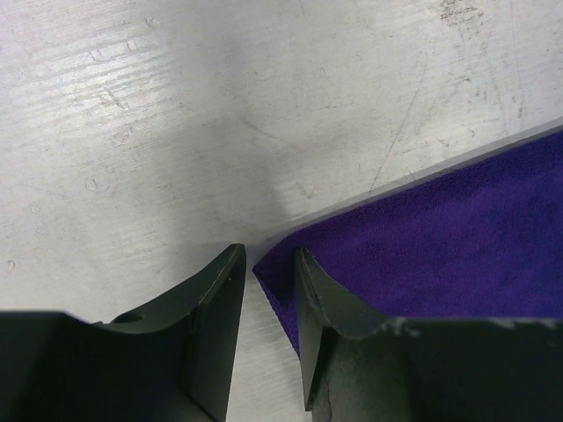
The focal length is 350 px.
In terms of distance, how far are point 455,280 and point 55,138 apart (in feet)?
0.619

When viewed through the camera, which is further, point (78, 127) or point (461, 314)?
point (461, 314)

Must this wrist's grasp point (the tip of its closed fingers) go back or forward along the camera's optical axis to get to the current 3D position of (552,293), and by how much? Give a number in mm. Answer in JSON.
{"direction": "forward", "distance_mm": 49}

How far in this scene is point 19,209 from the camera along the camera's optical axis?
128mm

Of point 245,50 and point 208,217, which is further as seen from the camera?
point 208,217

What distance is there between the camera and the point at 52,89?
0.116 metres

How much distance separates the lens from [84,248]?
5.47 inches

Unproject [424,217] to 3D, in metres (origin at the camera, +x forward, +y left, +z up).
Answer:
(0.156, -0.066, -0.001)

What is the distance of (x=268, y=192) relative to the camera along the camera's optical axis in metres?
0.146

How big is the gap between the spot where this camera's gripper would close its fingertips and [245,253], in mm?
11

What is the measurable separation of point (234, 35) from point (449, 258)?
14.0 centimetres

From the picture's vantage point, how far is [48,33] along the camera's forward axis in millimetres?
110

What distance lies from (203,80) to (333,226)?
0.080m

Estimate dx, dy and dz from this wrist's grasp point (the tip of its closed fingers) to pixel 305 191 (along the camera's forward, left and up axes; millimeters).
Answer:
(-1, -16, 27)

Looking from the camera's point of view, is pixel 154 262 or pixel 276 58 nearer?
pixel 276 58

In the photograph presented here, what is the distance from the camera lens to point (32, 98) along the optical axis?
116 mm

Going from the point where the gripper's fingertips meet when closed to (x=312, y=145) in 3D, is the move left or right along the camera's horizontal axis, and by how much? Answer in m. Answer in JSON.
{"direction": "right", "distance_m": 0.018}

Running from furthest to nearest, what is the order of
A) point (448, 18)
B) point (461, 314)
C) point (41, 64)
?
point (461, 314), point (448, 18), point (41, 64)

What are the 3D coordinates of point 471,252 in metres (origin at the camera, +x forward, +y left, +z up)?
(0.171, -0.095, -0.019)

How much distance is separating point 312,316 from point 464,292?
139 millimetres

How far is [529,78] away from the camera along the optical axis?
15.0 cm

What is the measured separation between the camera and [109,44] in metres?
0.114

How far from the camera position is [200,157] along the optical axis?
134 mm

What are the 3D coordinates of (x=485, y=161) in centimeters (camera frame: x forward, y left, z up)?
(15.3, -9.2, 2.4)

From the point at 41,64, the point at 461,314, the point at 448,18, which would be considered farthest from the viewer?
the point at 461,314

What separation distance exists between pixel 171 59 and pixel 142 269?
0.085 meters
